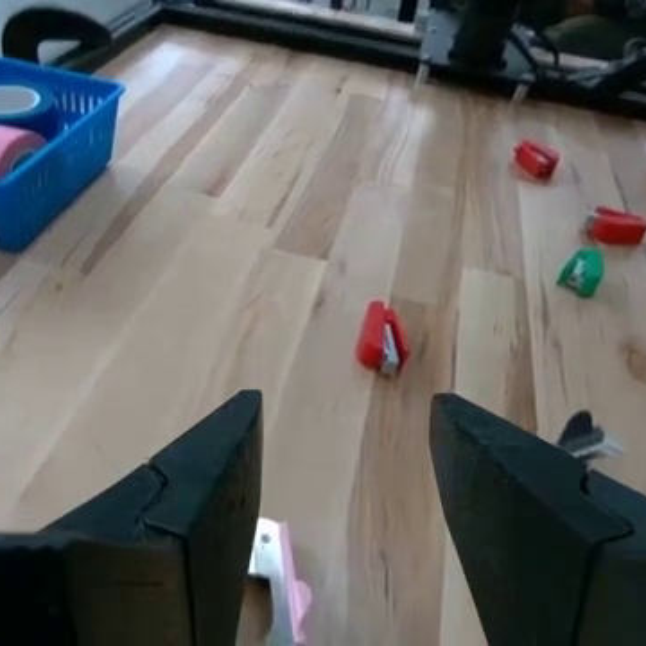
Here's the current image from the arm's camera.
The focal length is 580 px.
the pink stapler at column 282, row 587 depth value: 21.5cm
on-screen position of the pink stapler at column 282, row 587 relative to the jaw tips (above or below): Below
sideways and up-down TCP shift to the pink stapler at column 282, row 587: Left: 1.5cm, down: 10.8cm
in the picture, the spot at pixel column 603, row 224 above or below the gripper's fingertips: Above
